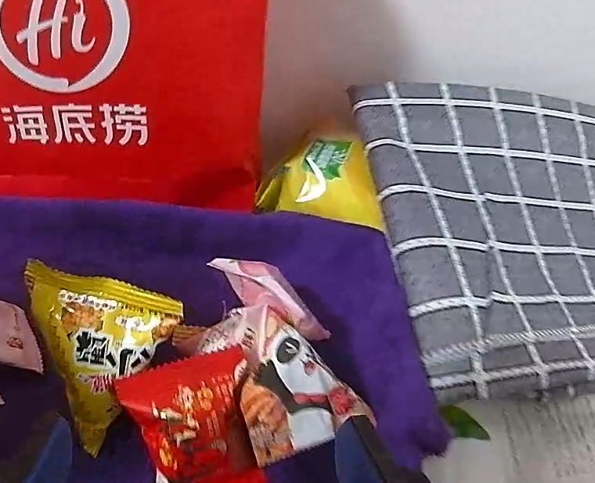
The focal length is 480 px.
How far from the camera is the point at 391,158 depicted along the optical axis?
0.312 metres

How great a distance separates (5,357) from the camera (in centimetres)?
20.8

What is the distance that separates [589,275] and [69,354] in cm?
33.8

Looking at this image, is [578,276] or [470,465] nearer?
[470,465]

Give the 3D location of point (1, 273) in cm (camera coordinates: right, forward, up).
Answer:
(-18.9, 27.0, -1.7)

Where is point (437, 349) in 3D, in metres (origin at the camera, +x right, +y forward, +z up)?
(0.076, 0.246, -0.055)

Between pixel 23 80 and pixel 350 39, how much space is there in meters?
0.237

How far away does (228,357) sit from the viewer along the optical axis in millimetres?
197

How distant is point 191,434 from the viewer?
0.590ft

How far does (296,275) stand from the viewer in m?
0.296

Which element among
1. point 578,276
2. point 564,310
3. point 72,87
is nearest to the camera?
point 72,87

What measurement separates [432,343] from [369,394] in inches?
1.84

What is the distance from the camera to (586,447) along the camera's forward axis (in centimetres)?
24.4

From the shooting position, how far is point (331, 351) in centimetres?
26.1

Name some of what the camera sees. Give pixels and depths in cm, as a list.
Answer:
- panda packet [297, 384]: 19.6 cm
- yellow bag [320, 173]: 32.1 cm
- yellow packet [101, 345]: 17.8 cm
- folded grey checked cloth [531, 228]: 31.7 cm
- red packet [195, 431]: 18.0 cm
- red paper bag [77, 25]: 21.8 cm

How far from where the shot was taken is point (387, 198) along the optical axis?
299mm

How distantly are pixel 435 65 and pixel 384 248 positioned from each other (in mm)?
180

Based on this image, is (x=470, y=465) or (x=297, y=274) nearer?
(x=470, y=465)
